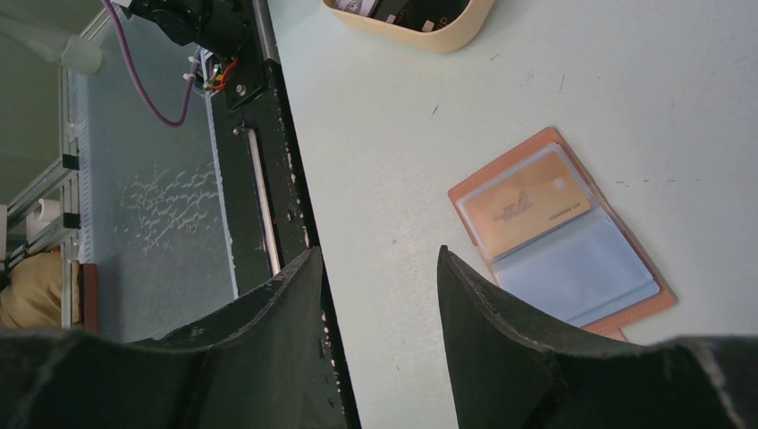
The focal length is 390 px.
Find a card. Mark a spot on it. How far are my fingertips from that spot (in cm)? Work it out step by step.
Where the fingertips would meet: pixel (378, 258), depth ≈ 14.9 cm
Card: pixel (533, 198), depth ≈ 31.0 cm
Forward = object depth - fingertip depth = 31.0 - 14.9 = 16.1 cm
Right of the fingertips ≈ 12.3 cm
Down from the fingertips ≈ -3.0 cm
Straight-line distance = √(forward² + right² + down²) = √(16.1² + 12.3² + (-3.0)²) = 20.5 cm
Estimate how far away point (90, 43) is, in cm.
74.9
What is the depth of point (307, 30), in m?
0.481
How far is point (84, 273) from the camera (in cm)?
62.9
